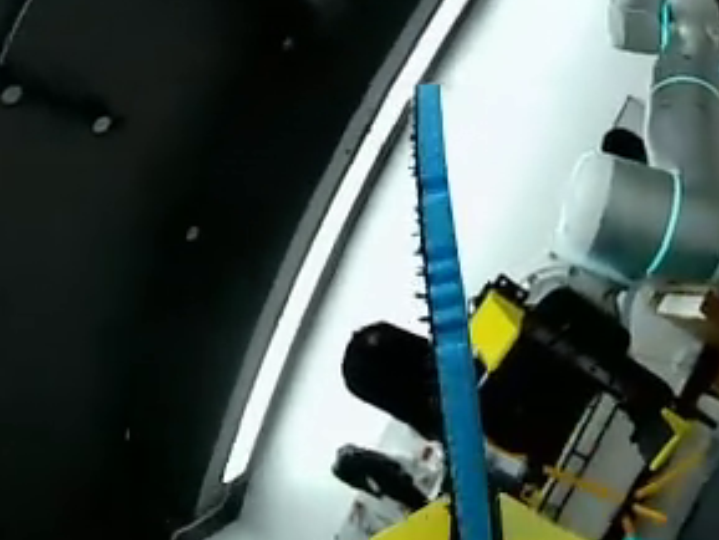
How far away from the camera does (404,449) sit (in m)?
3.289

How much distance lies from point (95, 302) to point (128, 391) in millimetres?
847

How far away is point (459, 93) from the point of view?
3279 mm

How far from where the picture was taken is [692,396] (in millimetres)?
2525

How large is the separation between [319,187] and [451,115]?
3.194 ft

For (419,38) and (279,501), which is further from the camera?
(279,501)

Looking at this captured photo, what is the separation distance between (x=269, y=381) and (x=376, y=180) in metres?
1.483

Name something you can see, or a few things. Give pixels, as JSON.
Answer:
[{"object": "insole", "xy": [446, 332]}]

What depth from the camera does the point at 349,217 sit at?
3483 mm

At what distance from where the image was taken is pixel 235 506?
3.774 metres

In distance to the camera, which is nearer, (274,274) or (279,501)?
(274,274)

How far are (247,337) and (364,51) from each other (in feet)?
6.376

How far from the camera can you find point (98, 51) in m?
2.006

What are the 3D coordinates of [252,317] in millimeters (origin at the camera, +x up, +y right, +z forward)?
(-291, -690, 3307)

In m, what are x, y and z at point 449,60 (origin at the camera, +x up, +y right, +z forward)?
(1.413, 0.548, 3.315)

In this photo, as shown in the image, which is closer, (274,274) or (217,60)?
(217,60)

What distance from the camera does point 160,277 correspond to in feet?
10.611

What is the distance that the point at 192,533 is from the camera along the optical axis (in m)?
3.359
